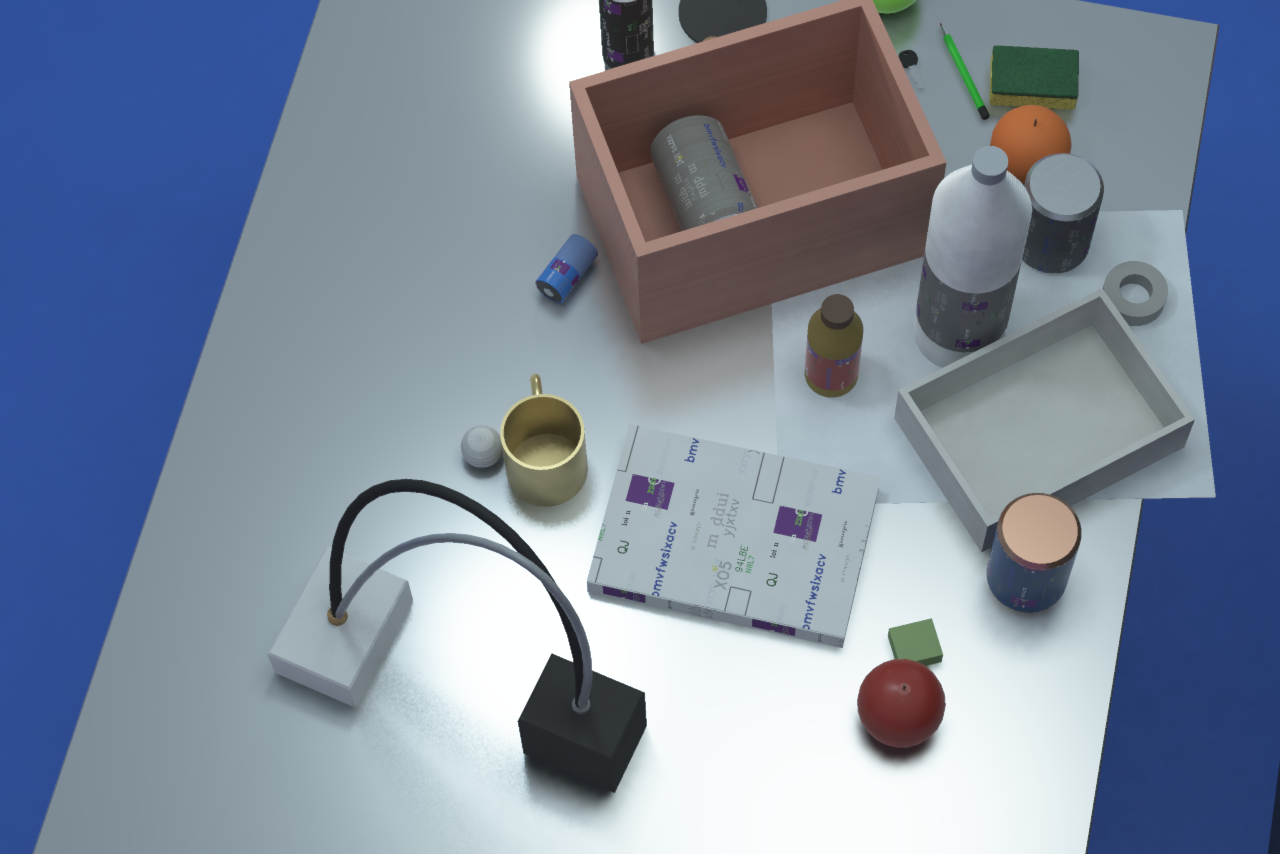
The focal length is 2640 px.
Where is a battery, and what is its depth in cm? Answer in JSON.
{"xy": [566, 268], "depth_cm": 254.6}
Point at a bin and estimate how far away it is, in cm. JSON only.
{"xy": [1043, 414], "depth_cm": 249.9}
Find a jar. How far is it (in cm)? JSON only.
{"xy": [700, 172], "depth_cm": 251.6}
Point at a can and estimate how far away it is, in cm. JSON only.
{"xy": [1061, 212], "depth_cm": 247.1}
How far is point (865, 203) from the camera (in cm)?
244.6
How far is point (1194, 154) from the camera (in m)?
2.62
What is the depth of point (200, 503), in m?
2.48
